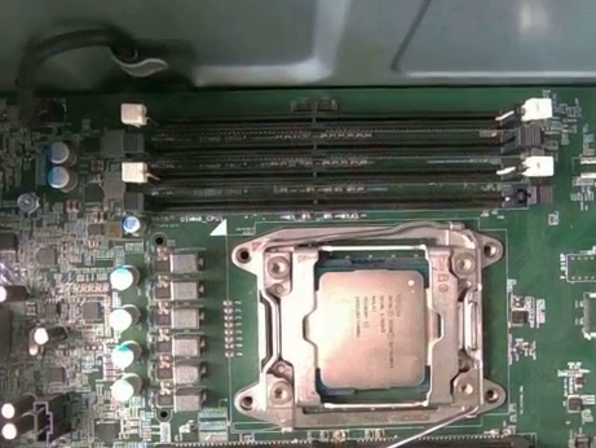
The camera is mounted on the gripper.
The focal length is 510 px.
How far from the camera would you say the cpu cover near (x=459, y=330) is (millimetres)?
186
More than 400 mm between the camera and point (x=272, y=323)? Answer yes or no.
no
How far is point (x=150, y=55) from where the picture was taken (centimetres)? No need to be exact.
17
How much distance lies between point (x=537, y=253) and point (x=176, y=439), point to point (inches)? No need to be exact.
6
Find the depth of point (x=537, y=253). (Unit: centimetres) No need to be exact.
19
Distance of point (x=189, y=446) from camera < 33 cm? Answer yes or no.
yes
